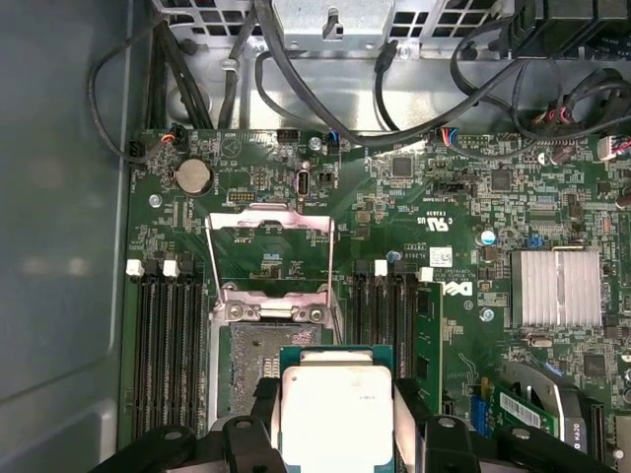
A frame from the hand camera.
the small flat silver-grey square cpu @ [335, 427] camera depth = 0.15 m
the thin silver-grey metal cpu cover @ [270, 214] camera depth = 0.23 m
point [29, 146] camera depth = 0.15 m
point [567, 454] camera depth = 0.10 m
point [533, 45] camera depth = 0.18 m
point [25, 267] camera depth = 0.15 m
